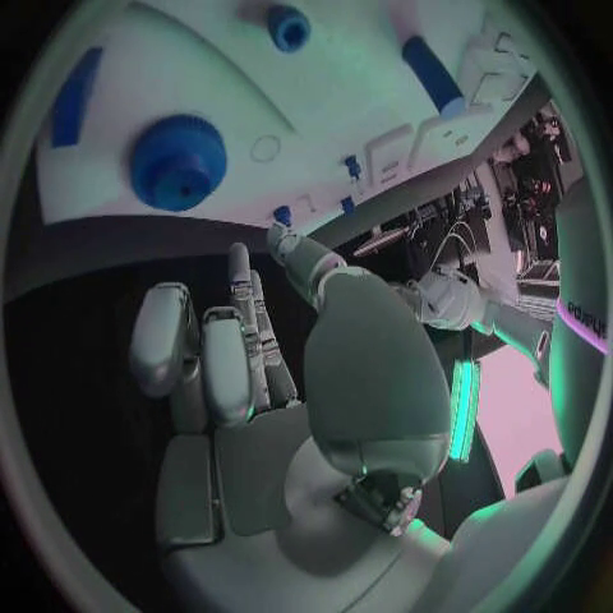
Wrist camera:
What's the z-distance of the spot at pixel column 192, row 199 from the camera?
4 inches.
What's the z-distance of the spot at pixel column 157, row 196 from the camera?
3 inches.
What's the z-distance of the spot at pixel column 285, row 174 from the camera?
6 inches.
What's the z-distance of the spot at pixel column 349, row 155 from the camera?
6 inches.
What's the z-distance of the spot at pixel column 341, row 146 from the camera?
5 inches.
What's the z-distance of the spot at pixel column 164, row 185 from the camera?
3 inches.
